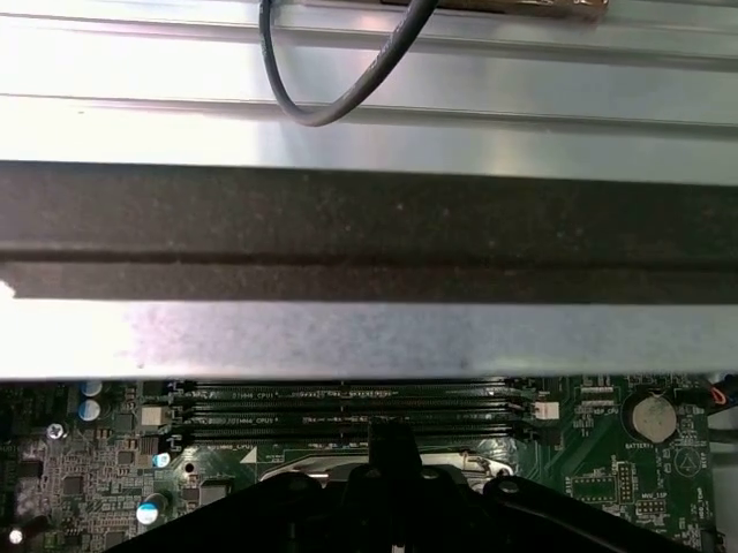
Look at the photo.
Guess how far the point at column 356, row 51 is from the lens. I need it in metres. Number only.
0.234

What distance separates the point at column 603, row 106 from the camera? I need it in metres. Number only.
0.245

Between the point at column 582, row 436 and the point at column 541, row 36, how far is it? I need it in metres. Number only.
0.206

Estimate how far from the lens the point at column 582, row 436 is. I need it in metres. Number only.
0.197

